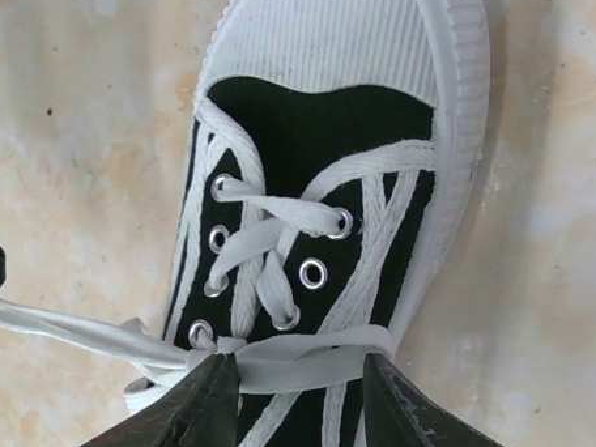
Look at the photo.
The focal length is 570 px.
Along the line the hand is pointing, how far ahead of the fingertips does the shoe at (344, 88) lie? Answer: 6 cm
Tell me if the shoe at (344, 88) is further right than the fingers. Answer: Yep
